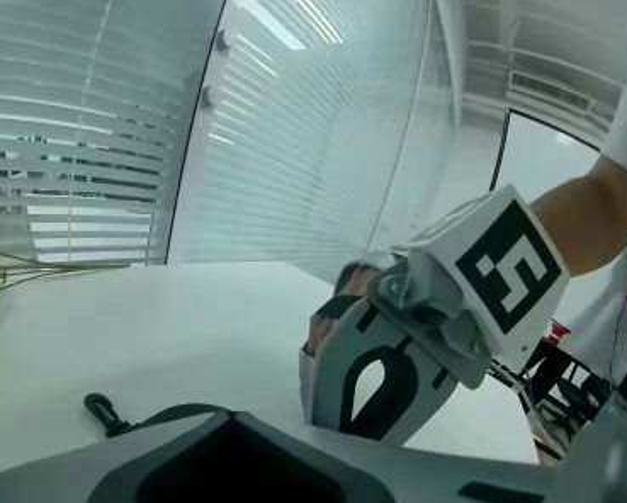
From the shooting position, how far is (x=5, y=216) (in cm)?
16.6

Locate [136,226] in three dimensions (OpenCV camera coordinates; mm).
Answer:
(-269, -48, 338)

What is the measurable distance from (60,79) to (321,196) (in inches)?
26.35

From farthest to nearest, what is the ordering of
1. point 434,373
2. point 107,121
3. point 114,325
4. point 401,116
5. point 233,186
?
point 401,116 > point 233,186 > point 107,121 > point 114,325 > point 434,373

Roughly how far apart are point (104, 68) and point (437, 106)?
6.987 ft

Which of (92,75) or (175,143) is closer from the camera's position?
(92,75)

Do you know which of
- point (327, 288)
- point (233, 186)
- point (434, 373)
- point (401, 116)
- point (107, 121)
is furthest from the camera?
point (401, 116)

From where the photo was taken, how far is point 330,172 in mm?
776

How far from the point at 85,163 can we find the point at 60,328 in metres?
0.22

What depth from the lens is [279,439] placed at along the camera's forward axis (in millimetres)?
72

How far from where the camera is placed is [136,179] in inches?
12.22

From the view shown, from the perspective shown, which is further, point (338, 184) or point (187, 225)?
point (338, 184)

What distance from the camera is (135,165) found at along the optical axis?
301mm

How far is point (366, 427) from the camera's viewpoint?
147 mm

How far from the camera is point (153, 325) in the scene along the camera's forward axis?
220 millimetres

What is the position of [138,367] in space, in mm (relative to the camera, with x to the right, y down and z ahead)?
(-139, 94, 160)

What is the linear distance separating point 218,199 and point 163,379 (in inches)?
13.91

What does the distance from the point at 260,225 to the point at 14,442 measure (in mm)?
558

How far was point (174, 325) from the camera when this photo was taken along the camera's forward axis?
0.781 ft

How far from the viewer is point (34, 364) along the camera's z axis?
0.10 m

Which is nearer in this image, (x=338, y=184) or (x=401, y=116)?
(x=338, y=184)

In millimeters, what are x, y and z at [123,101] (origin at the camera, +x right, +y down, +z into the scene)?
(-229, -213, 259)

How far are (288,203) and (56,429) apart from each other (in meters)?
0.62
